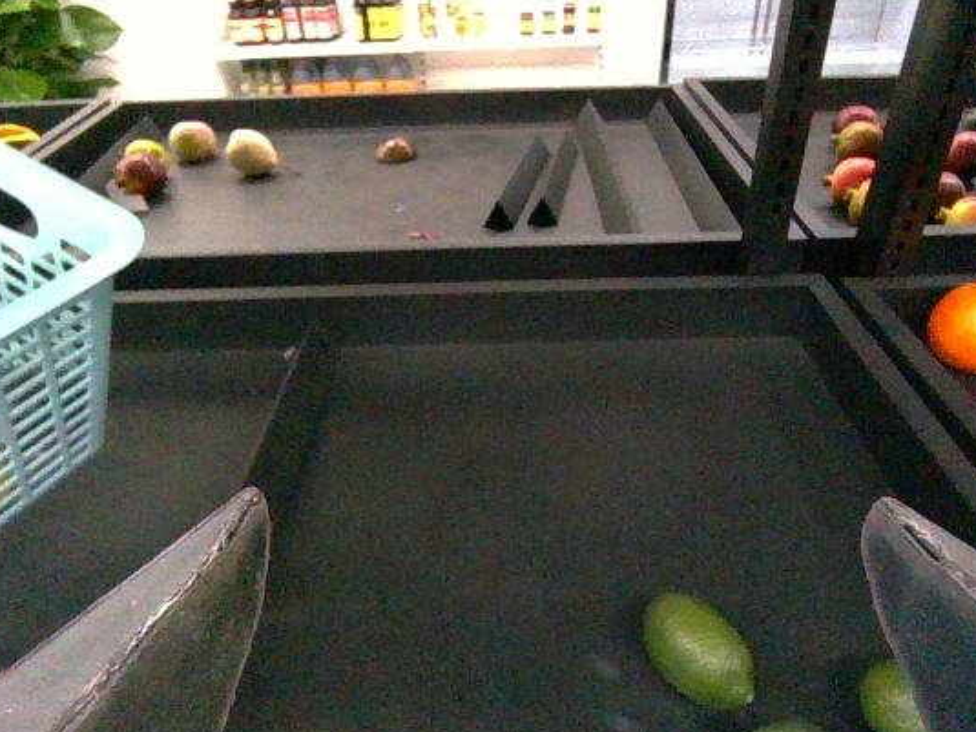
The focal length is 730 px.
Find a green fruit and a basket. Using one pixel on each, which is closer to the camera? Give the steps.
Green fruit: at (697, 650), depth ≈ 47.7 cm
Basket: at (13, 407), depth ≈ 39.9 cm
Depths: 39.9 < 47.7
Closer: basket
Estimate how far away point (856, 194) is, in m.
1.065
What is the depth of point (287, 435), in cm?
69.2
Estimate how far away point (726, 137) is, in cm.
122.8
